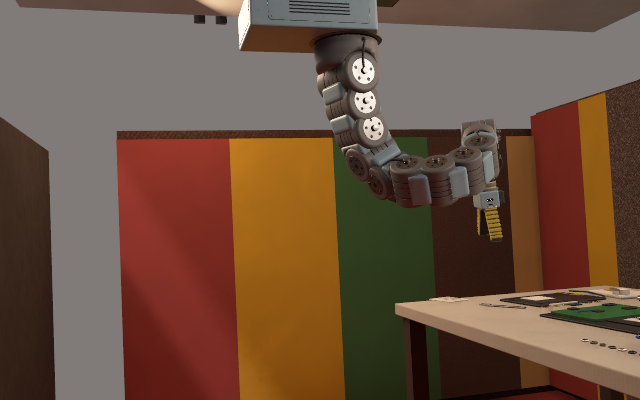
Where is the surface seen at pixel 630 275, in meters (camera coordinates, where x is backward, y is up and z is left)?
(-2.810, -0.357, -1.469)

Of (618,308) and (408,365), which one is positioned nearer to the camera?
(618,308)

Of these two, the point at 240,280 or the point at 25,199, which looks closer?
the point at 25,199

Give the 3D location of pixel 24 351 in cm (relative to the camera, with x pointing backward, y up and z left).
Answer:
(-222.0, -56.6, 110.5)

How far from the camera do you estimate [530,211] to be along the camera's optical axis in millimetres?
3468

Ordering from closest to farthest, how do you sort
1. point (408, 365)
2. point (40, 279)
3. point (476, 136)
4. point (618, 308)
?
point (476, 136) → point (618, 308) → point (408, 365) → point (40, 279)

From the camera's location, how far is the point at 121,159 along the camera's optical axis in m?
2.90

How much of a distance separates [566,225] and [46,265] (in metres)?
2.65

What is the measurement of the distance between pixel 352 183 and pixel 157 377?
1.39 metres

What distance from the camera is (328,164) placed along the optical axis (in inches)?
124.87

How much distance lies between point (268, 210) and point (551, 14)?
2020 mm

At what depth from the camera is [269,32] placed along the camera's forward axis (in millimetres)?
1366

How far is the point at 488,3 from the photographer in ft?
10.65

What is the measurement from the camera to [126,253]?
9.471ft

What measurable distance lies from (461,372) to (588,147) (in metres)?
1.39

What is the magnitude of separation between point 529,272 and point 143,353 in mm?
2171

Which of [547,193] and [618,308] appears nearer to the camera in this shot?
[618,308]

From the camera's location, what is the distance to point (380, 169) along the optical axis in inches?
55.60

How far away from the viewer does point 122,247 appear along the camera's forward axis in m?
2.88

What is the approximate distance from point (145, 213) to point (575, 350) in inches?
86.08

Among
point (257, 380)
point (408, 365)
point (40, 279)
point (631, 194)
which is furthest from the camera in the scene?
point (257, 380)

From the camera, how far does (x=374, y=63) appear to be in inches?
55.81

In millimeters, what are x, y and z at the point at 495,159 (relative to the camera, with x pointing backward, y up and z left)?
(-1400, 95, -414)
